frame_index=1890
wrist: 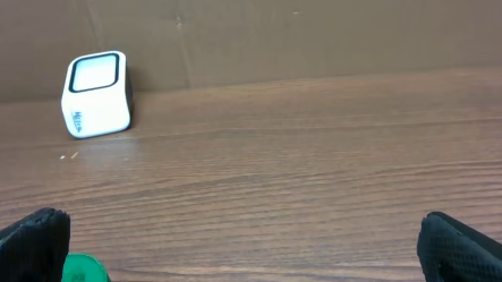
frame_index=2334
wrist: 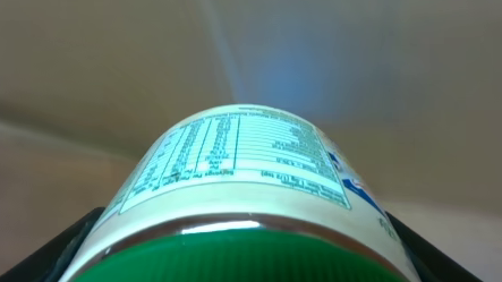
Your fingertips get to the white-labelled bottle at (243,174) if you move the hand 0 mm left, 27 mm up and 13 mm back.
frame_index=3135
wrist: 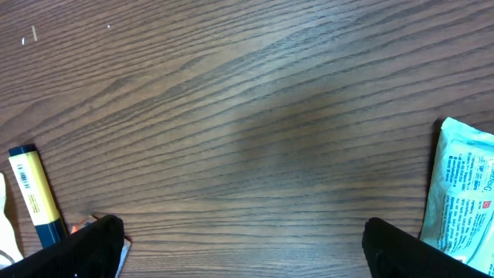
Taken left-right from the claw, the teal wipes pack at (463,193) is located 139 mm right.
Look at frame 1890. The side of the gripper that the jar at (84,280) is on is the left.
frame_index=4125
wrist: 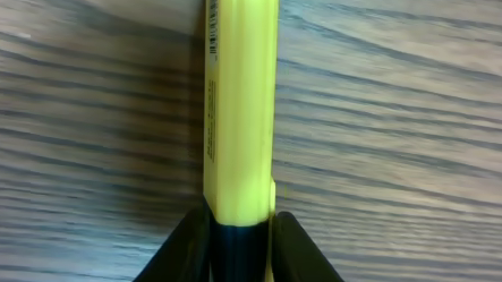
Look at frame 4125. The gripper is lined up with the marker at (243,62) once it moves 0 mm left and 45 mm up.
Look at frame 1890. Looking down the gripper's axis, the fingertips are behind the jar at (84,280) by 73 mm.
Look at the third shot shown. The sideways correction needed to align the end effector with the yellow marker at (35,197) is 212 mm left.
